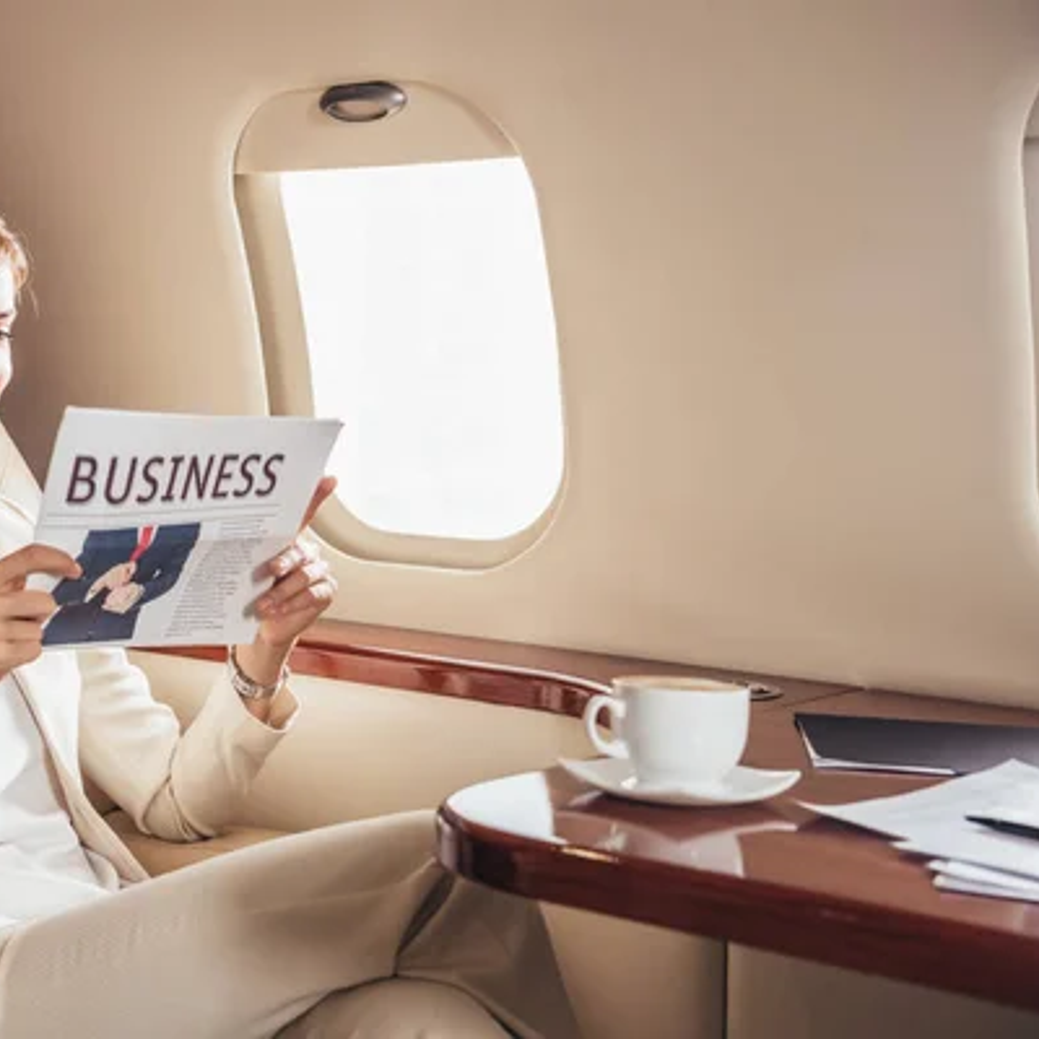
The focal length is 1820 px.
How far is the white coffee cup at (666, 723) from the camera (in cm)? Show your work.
Edges: (583, 718), (749, 728)
Physical size ≈ 11.6 cm
Size in the image = √((749 - 583)² + (728 - 718)²) = 166 px
Depth = focal length × physical size / size in the image = 1820 × 11.6 / 166 = 127.2 cm
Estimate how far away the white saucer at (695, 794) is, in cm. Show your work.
Edges: (563, 769), (799, 781)
Physical size ≈ 16.8 cm
Size in the image = √((799 - 563)² + (781 - 769)²) = 236 px
Depth = focal length × physical size / size in the image = 1820 × 16.8 / 236 = 129.6 cm
